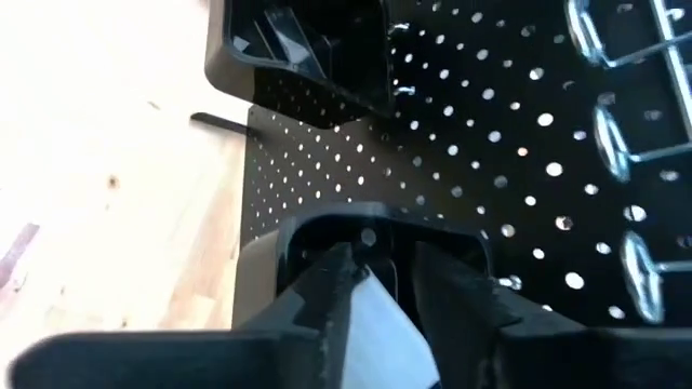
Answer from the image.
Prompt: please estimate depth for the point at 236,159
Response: Around 0.423m.

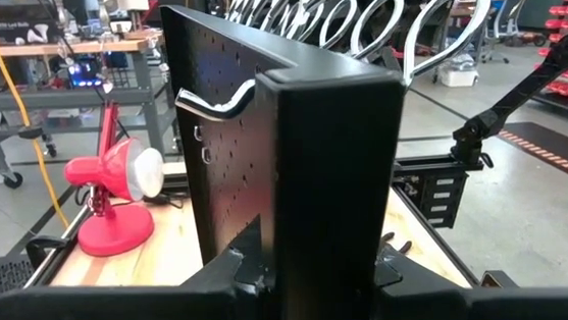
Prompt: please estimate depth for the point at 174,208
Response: Around 0.676m.

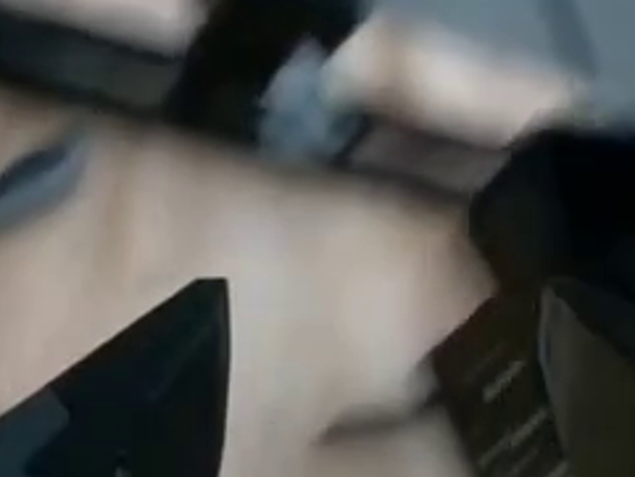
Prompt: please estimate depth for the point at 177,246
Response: Around 0.484m.

